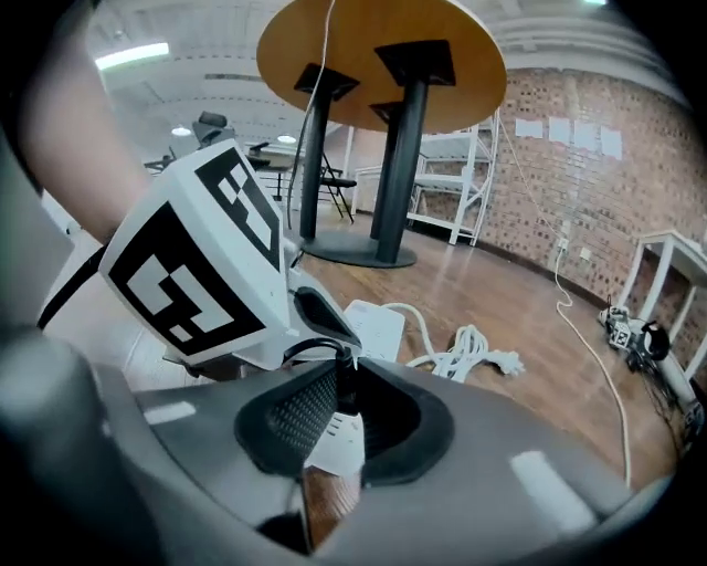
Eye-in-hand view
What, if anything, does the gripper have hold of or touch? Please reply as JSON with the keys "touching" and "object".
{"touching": true, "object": "white plug"}
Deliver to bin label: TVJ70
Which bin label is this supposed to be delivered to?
TVJ70
I'm wondering how far the strip at pixel (376, 322) is from the surface at (460, 163).
85.4 inches
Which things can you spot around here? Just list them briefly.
Round table, white shelves, brick wall, cables, marker cube, chairs, papers
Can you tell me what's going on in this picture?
A fisheye view from a gripper shows a white cube with black-and-white marker patterns beside an arm, in a room with a wooden floor, a round table and a brick wall.
